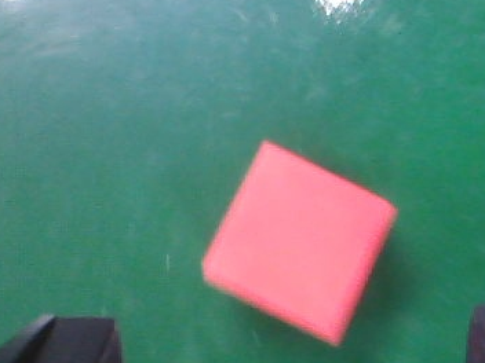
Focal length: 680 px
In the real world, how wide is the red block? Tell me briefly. It's about 1.6 in across.
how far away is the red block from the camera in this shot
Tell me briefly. Somewhere near 6.7 in.
